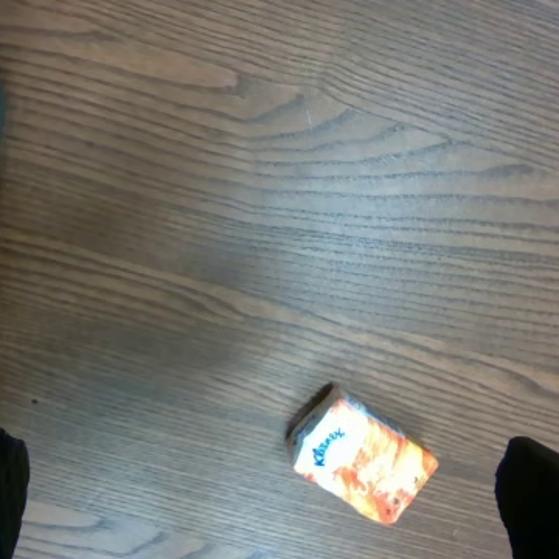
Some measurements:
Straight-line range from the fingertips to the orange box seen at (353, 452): 21.7cm.
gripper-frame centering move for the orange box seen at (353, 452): 5.6cm to the right, 14.7cm down.
